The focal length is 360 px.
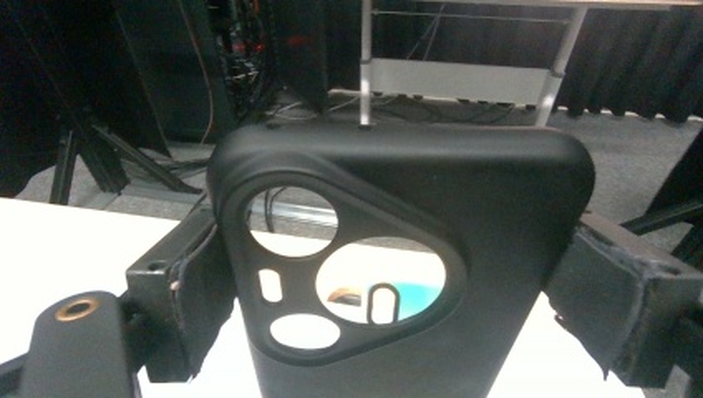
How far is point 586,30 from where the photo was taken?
64.17 inches

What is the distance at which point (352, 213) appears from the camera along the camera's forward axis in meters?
0.074

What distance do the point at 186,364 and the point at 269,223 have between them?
1248 millimetres

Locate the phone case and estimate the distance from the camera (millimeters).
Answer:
(465,198), 73 millimeters

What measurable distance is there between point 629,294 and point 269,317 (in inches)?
3.02

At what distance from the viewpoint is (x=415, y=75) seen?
1494mm

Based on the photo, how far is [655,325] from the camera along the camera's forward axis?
64mm

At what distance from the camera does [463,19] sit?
1.600 m

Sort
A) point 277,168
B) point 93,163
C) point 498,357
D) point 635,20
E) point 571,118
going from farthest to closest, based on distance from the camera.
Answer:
point 571,118 > point 635,20 > point 93,163 > point 498,357 > point 277,168

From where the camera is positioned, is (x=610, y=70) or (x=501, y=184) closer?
(x=501, y=184)

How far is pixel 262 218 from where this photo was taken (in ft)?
4.522

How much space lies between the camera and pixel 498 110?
6.282 feet

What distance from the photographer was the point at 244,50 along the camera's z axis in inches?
68.20

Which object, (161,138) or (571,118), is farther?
(571,118)

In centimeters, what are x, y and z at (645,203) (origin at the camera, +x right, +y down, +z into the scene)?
(115.7, 1.6, 139.5)

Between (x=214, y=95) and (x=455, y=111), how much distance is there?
3.937 ft

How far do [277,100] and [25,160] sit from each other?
116.4 centimetres

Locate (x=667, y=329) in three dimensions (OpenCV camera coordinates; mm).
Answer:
(57, 24, 65)
